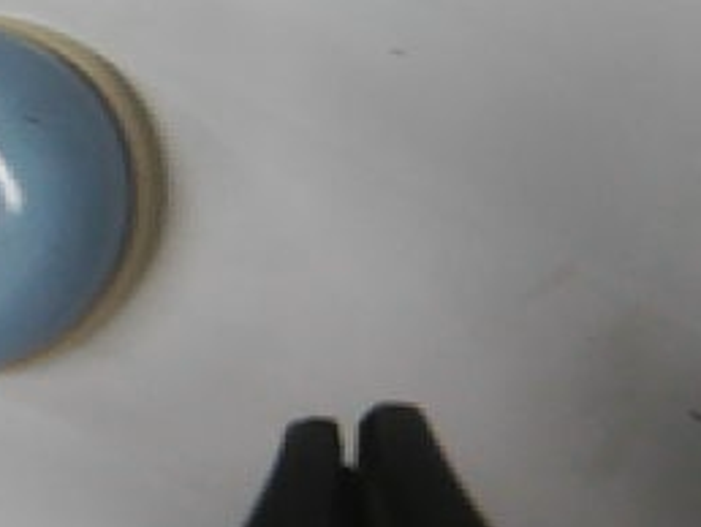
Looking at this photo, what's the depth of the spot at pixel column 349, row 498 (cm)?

approx. 9.9 cm

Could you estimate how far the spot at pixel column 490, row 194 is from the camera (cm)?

approx. 23.8 cm

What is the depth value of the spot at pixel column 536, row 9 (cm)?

approx. 23.4 cm

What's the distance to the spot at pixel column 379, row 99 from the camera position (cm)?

approx. 23.7 cm

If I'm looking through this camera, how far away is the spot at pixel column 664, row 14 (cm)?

approx. 23.4 cm

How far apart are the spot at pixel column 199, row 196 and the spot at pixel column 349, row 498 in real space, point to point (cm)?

approx. 14.6 cm

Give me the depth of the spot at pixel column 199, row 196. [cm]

approx. 24.0 cm

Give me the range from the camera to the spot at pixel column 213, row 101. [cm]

approx. 23.7 cm

